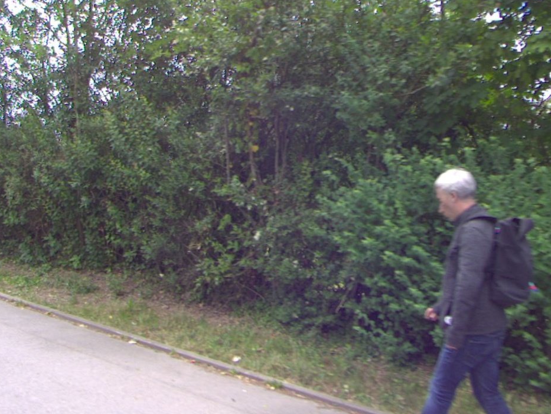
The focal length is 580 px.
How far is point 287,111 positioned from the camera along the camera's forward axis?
5.90 metres

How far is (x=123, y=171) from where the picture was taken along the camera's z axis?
24.6 ft

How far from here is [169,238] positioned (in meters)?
7.13

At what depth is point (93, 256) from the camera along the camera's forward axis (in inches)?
326

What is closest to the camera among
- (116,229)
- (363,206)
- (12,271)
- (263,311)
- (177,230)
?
(363,206)

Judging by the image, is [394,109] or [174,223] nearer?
[394,109]

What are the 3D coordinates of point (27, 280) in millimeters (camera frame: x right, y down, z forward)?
(-3244, 925, 7683)

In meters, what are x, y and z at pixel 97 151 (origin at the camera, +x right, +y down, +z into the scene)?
(-2.43, -0.73, 8.05)

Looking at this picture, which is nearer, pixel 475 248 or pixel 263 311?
pixel 475 248

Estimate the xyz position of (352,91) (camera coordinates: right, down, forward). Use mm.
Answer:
(842, -1218, 6419)

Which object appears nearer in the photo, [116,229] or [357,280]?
[357,280]

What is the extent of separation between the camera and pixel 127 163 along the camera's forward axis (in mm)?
7745

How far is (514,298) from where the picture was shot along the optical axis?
10.5 feet

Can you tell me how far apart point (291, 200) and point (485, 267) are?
327 centimetres

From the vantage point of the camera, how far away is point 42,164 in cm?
806

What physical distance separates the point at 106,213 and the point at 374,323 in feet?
13.3

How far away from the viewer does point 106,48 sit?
8.69m

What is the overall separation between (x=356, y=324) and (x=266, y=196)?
5.48ft

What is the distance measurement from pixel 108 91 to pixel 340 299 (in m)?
5.24

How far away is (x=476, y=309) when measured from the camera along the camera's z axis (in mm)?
3148

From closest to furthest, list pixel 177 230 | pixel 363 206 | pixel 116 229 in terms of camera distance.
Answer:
pixel 363 206, pixel 177 230, pixel 116 229

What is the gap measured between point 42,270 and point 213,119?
3622mm

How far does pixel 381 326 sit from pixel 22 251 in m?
5.64
